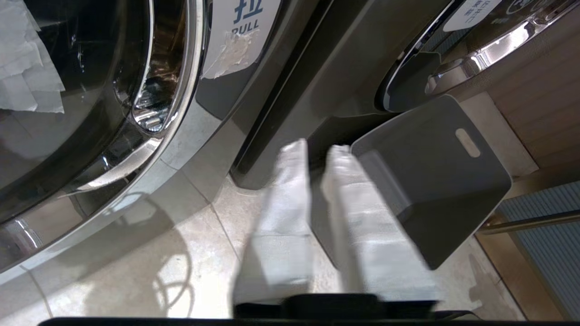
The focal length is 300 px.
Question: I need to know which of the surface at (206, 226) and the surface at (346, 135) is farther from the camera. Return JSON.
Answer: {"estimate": "surface at (206, 226)"}

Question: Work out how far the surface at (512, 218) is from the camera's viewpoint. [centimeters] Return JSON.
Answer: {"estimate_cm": 83}

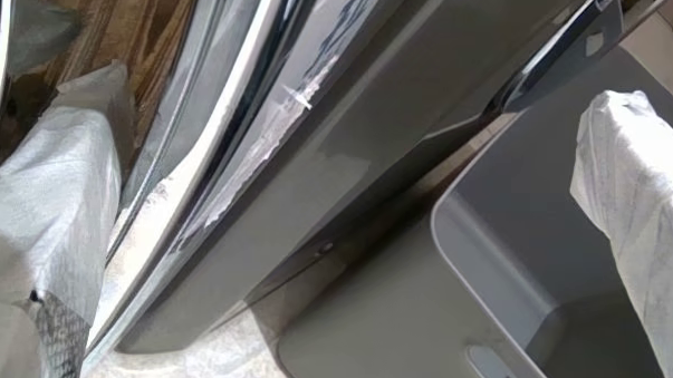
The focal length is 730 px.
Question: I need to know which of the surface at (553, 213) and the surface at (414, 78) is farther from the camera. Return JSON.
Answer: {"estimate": "surface at (553, 213)"}

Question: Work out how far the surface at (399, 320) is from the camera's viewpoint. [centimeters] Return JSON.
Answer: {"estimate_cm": 54}

